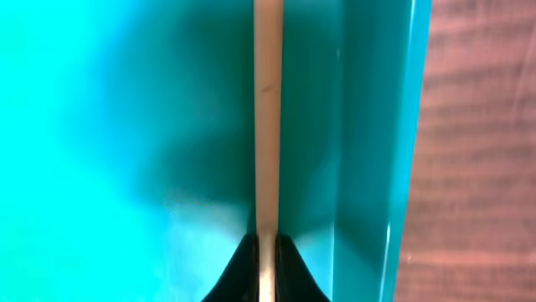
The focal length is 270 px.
* **the large teal plastic tray located at 127,184 horizontal side vs hand:** Left
* **the large teal plastic tray located at 127,184 along-axis distance ahead of gripper:** 10 mm
* **fingers-to-large teal plastic tray located at 127,184 vertical offset, tool frame:** Up by 20 mm
